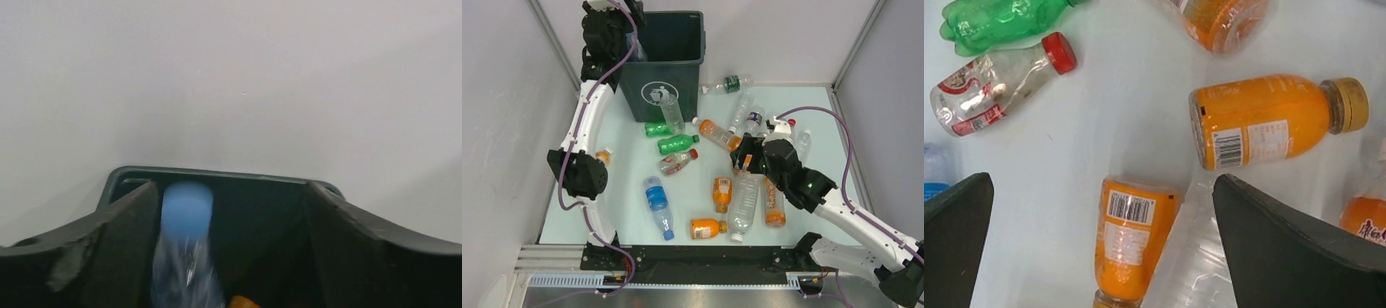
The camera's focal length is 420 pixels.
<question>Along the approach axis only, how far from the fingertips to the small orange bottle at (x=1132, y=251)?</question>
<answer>Around 4.8 centimetres to go.</answer>
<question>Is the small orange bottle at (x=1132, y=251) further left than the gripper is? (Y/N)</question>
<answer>N</answer>
